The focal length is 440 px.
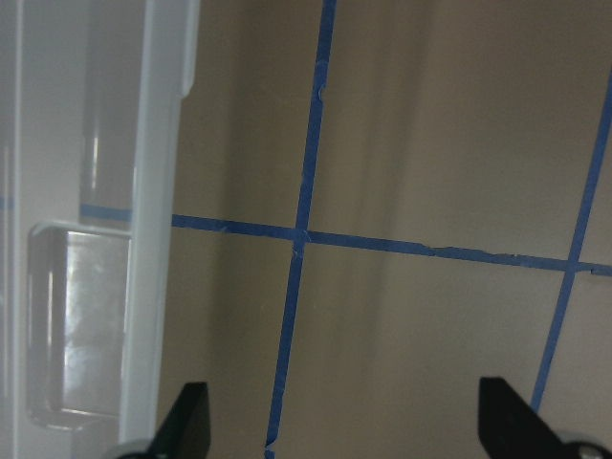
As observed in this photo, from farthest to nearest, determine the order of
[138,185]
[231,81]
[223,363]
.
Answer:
1. [223,363]
2. [231,81]
3. [138,185]

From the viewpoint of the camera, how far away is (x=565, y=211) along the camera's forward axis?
1.228 feet

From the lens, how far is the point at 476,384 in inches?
15.90

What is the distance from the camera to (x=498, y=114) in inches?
13.94

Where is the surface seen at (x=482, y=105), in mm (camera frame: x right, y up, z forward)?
(138, 98, 352)

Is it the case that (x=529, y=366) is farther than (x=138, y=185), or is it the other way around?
(x=529, y=366)

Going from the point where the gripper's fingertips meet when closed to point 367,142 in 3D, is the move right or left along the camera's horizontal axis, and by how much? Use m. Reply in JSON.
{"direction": "right", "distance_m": 0.036}

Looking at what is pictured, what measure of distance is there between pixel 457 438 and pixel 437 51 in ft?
1.12

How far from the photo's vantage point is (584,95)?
1.164ft

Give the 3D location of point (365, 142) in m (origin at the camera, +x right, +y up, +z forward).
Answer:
(0.046, 0.069, 0.353)

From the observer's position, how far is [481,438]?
144 mm

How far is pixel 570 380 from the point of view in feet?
1.34

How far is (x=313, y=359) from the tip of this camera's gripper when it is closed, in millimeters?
236

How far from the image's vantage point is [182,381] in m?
0.39

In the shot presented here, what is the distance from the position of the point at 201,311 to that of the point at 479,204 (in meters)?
0.25

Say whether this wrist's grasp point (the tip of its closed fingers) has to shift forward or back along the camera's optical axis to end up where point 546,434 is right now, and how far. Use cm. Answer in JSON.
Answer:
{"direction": "back", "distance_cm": 5.0}

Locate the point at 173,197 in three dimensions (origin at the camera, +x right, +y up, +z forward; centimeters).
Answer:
(-10.6, 2.5, 35.2)

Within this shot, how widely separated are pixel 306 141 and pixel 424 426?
0.28 metres

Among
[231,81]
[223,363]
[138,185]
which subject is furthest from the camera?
[223,363]

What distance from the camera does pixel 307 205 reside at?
36.0 centimetres

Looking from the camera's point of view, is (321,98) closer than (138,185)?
No

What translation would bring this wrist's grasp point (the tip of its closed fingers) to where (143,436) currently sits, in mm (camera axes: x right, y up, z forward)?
(-86, -36, 41)

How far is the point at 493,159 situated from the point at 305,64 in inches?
6.66

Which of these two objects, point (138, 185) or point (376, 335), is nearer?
point (138, 185)

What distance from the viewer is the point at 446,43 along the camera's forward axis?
341 mm

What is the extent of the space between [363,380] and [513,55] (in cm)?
29.5

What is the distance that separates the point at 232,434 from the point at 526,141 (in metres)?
0.36
